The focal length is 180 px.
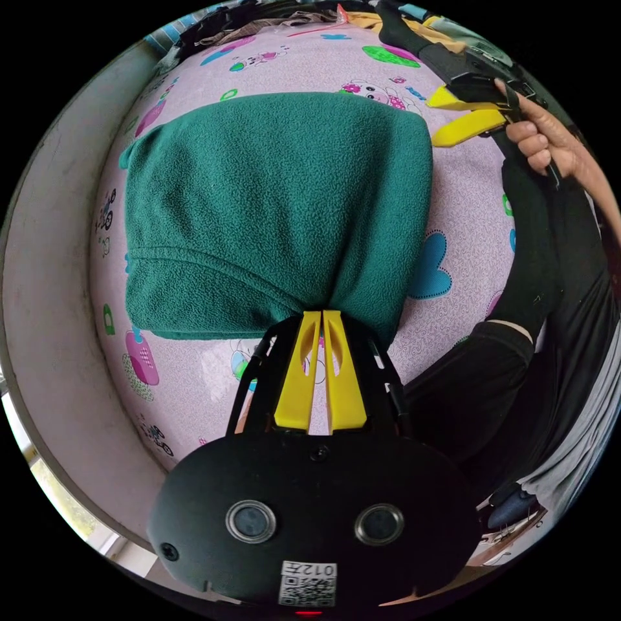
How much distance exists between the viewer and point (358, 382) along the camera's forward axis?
7.7 centimetres

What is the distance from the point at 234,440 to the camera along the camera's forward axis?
0.159 feet

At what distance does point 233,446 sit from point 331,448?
3.2cm

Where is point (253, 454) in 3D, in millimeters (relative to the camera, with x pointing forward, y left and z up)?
(45, 19, -43)

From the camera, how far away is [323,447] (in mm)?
49

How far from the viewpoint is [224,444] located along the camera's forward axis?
0.05 m

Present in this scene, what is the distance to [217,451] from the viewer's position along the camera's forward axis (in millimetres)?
45

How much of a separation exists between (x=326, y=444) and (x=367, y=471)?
0.02 meters

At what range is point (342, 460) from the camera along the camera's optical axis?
4.5cm

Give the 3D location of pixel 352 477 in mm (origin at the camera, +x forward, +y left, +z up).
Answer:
(40, -11, -47)

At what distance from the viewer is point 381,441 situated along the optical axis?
0.161 ft

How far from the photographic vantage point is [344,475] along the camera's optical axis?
4.1 centimetres

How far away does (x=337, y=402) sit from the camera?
0.230ft

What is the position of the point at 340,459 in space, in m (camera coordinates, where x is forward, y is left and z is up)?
(0.045, -0.008, -0.043)
